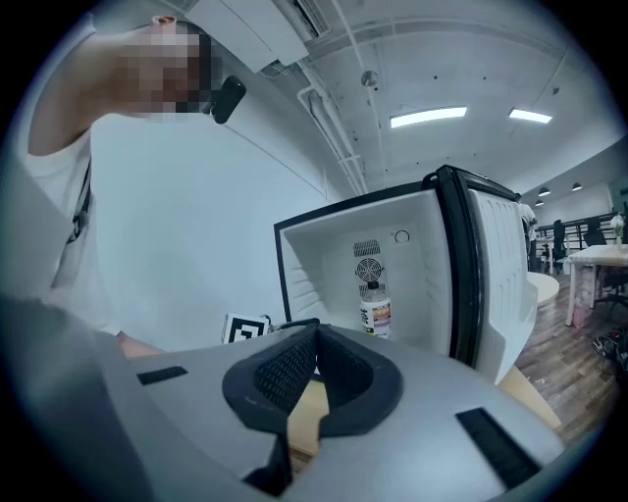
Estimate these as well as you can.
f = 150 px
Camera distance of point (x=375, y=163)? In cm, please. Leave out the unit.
382.0
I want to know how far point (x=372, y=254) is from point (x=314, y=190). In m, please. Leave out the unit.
1.794
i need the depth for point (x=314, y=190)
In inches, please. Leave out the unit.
80.1
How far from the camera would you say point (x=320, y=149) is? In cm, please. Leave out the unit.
257.2
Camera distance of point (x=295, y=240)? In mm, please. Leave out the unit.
441
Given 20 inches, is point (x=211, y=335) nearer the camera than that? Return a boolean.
false
